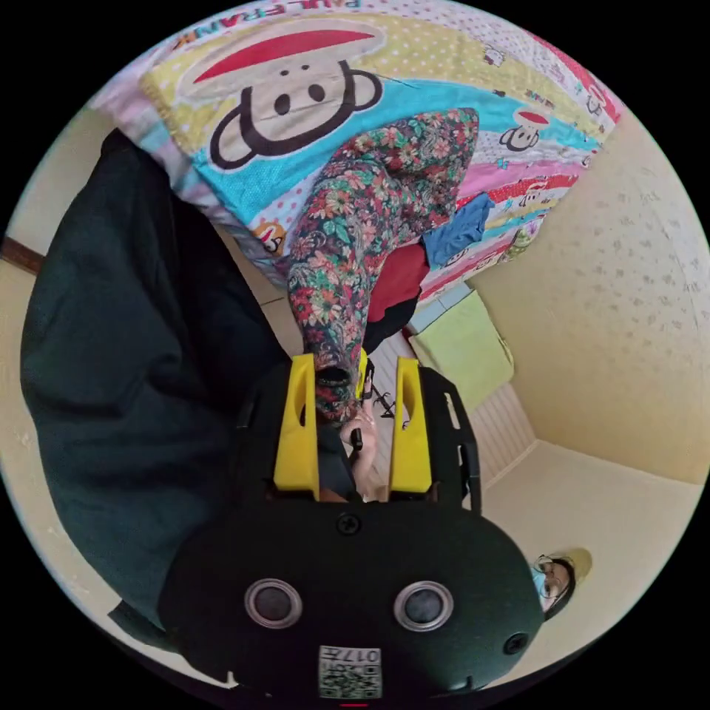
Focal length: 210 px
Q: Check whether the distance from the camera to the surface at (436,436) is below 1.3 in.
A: No.
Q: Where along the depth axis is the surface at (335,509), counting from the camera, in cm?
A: The depth is 4.9 cm.
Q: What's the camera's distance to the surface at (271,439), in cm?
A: Approximately 7.4 cm.
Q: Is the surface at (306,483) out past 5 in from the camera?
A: No.
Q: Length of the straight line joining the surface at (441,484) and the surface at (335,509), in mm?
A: That's roughly 37 mm.
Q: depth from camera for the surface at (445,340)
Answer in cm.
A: That's 179.5 cm.
